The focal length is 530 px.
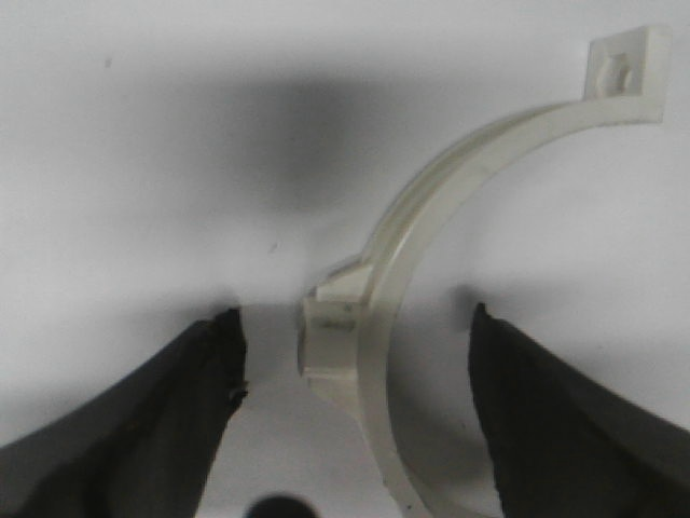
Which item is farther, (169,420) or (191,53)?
(191,53)

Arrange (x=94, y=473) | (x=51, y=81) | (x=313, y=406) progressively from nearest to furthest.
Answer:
1. (x=94, y=473)
2. (x=51, y=81)
3. (x=313, y=406)

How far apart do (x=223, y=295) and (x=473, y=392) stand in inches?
2.44

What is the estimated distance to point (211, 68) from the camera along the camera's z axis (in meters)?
0.116

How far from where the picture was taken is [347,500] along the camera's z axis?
0.448 feet

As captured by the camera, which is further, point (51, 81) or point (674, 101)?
point (674, 101)

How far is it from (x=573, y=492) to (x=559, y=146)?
3.34 inches

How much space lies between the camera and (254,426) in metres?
0.130

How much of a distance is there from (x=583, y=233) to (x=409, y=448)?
2.83 inches

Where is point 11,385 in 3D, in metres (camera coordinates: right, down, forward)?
(-0.074, 0.033, 0.118)

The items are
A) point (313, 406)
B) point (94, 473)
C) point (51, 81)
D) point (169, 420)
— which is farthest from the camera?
point (313, 406)

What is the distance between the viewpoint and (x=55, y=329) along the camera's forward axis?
4.63 inches

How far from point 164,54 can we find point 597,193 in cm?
11.1

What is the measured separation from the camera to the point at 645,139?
140 mm

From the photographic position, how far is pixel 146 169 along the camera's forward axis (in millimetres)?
117

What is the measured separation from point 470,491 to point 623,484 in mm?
80

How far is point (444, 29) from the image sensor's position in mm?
125

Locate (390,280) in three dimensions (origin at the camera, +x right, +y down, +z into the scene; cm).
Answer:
(0.9, 0.9, 11.0)

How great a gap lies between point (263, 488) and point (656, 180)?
12.9 cm

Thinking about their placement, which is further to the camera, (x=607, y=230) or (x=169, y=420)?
(x=607, y=230)

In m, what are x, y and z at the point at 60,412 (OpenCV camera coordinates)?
(-0.064, 0.040, 0.120)

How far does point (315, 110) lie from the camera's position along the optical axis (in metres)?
0.122

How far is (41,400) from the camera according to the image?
0.391ft
